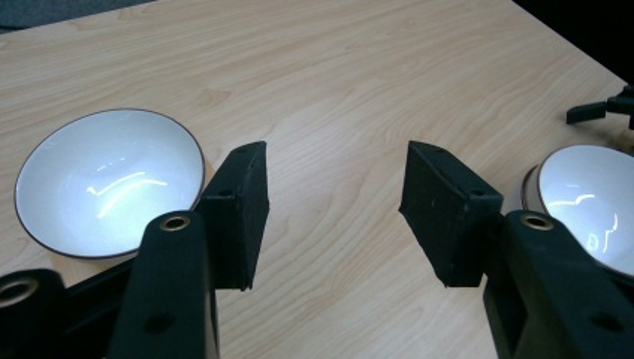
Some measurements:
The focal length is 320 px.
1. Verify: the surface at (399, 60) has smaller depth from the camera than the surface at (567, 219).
No.
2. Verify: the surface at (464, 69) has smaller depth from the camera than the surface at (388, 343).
No.
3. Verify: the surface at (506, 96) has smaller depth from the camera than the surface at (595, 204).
No.
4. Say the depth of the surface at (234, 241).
About 0.080 m.
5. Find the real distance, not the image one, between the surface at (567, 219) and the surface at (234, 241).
About 0.274 m.
